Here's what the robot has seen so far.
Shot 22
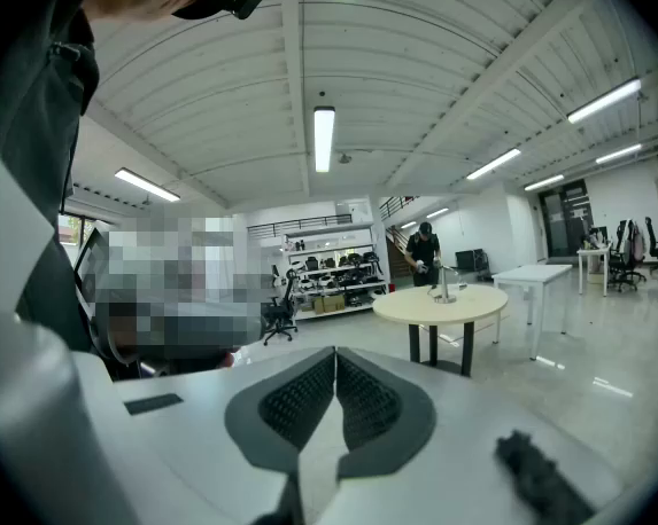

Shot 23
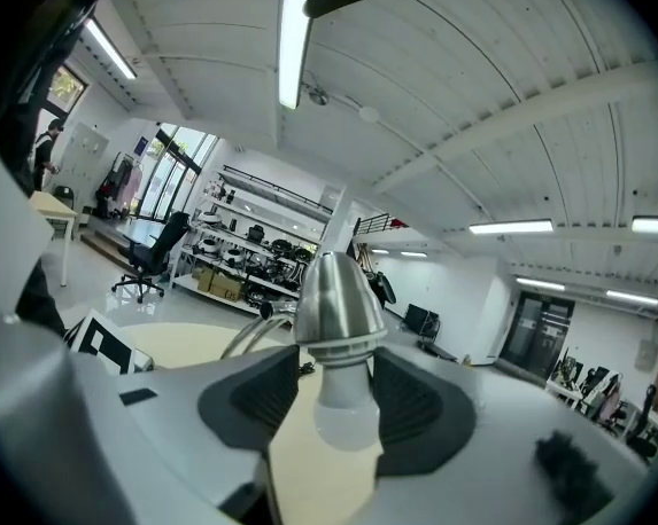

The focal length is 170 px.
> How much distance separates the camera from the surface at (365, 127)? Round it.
The surface at (365, 127) appears at a camera distance of 1.8 m.
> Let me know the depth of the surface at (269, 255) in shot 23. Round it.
The camera depth at the surface at (269, 255) in shot 23 is 2.3 m.
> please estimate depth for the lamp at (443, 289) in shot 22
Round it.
Measured from the camera, the lamp at (443, 289) in shot 22 is 1.0 m away.
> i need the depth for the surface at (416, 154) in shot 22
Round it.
The z-distance from the camera to the surface at (416, 154) in shot 22 is 2.5 m.
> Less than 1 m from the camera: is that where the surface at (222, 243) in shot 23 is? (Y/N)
N
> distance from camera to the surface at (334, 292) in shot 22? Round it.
The camera is separated from the surface at (334, 292) in shot 22 by 3.5 m.
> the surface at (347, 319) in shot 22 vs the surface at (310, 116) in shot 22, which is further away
Of the pair the surface at (347, 319) in shot 22 and the surface at (310, 116) in shot 22, the one farther out is the surface at (347, 319) in shot 22.
